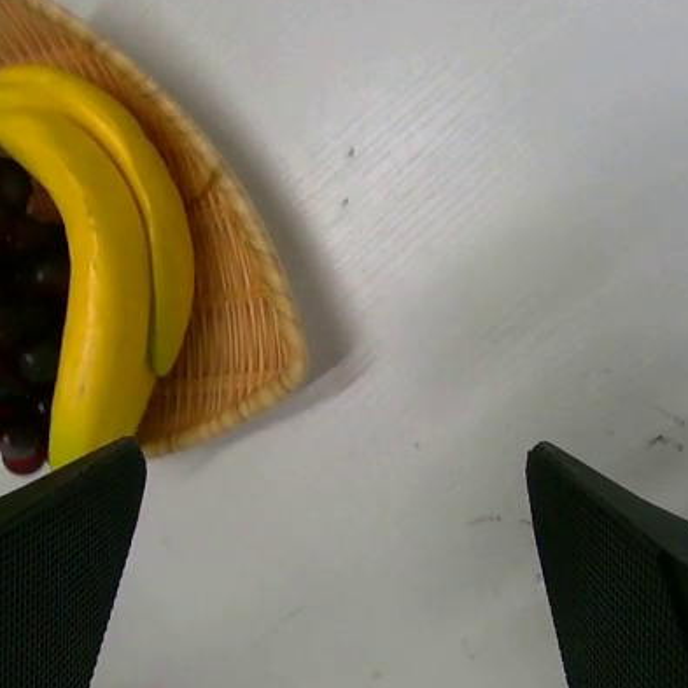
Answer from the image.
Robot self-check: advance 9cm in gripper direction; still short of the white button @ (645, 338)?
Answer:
Not in the image.
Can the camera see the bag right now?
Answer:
No.
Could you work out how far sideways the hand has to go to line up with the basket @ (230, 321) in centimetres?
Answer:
5.6cm to the left.
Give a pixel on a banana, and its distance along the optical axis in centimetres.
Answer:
(100, 259), 26.8cm
